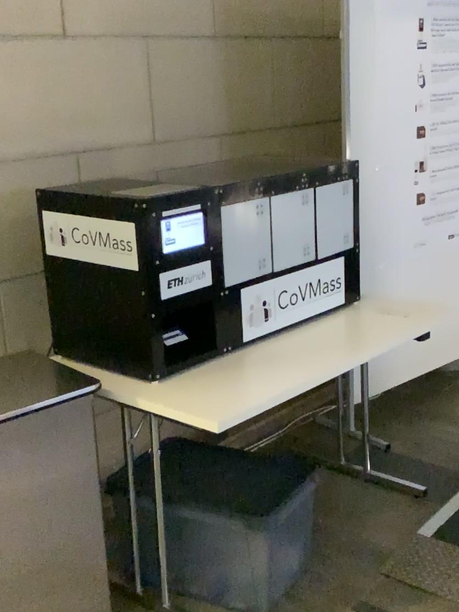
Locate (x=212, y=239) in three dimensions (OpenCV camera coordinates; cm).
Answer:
(-5, -19, 256)

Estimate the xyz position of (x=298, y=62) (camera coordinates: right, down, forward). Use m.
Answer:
(0.33, -1.15, 4.13)

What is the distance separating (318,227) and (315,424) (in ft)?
3.75

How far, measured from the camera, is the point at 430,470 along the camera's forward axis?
3.35 metres

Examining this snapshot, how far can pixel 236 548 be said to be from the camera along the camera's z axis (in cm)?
254

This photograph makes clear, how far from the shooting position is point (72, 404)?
2.32m

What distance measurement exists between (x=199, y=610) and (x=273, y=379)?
0.75 m

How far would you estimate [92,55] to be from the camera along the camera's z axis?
3191 mm

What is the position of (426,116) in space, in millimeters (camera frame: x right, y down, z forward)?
(839, -809, 3690)

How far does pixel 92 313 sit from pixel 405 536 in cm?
128

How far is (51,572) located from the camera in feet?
7.88

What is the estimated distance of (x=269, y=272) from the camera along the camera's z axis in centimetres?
278

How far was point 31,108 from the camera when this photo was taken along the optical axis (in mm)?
3025

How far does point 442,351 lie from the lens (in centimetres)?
421

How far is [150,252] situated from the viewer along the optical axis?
242 cm
